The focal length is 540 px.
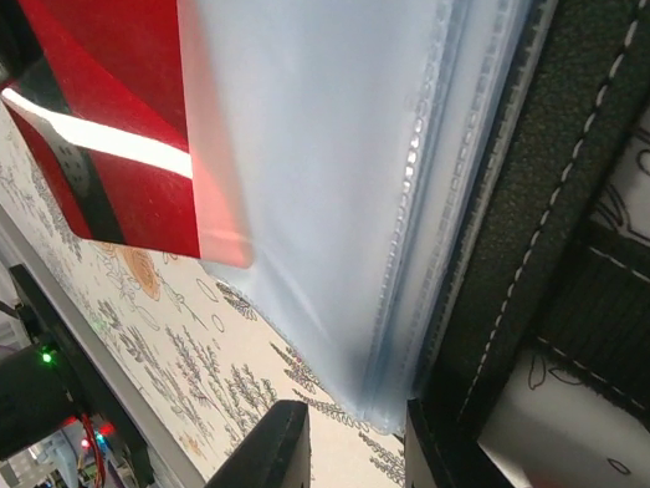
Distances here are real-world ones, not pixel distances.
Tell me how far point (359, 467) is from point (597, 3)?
116mm

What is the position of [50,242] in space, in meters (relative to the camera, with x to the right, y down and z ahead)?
(-0.161, -0.001, 0.322)

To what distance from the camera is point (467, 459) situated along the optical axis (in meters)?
0.068

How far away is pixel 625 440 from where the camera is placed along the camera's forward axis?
69mm

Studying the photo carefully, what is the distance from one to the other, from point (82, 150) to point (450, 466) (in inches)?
4.09

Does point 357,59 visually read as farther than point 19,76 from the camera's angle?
No

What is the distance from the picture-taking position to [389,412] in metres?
0.097

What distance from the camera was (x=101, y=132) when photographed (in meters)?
0.118

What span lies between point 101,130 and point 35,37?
21mm

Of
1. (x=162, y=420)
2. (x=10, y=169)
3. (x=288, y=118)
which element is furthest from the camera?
(x=10, y=169)

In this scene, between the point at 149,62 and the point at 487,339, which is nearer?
the point at 487,339

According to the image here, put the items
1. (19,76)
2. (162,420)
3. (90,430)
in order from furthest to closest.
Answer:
(90,430) > (162,420) > (19,76)

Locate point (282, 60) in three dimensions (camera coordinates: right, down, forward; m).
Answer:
(-0.006, -0.027, 0.080)

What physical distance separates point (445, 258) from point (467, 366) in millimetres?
19

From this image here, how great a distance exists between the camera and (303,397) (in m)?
0.141

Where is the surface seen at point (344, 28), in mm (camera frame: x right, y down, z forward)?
(3, -28, 68)

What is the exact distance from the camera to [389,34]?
0.064 metres

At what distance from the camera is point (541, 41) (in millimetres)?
53

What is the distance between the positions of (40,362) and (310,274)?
1.095 feet

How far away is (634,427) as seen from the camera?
6.7 centimetres

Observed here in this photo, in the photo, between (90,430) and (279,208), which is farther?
(90,430)

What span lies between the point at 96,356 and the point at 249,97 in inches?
11.85

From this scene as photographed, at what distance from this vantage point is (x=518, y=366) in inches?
3.08
